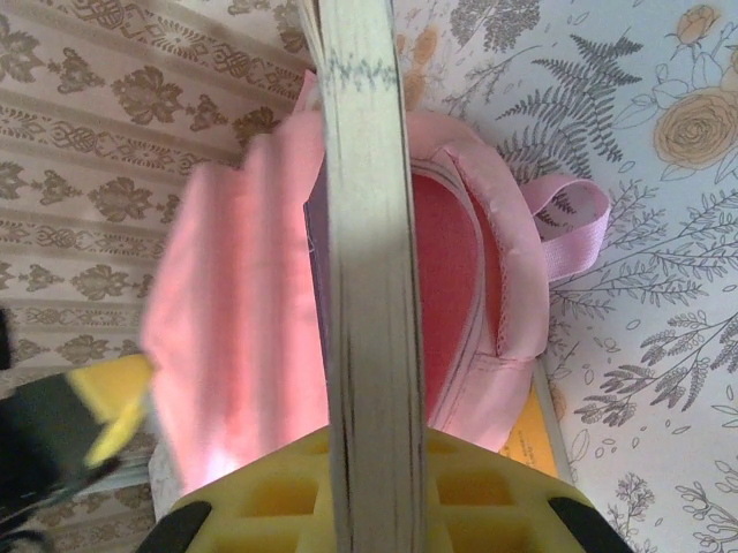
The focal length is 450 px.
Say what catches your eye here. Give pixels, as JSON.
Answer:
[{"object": "pink strap", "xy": [577, 219]}]

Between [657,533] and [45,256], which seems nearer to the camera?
[657,533]

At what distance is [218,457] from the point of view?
0.24 meters

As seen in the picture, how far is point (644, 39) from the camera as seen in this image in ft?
0.84

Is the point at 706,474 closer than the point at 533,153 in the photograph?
Yes

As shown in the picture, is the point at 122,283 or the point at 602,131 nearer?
the point at 602,131

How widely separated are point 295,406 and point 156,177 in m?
0.44

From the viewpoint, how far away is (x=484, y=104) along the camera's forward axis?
339mm

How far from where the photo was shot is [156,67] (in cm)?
48.8

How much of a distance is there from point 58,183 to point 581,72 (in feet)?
1.83

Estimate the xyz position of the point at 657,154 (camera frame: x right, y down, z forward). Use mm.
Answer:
(157, -67, 245)

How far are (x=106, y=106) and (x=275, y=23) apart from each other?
0.687ft

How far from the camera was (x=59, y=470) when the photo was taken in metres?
0.24

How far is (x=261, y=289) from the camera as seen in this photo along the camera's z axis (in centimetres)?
26.3

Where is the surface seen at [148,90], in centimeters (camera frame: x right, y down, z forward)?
(-25.1, -20.8, 49.9)

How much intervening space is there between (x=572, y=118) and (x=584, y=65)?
33 millimetres

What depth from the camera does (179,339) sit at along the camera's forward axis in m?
0.26

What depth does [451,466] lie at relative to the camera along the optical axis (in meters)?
0.07
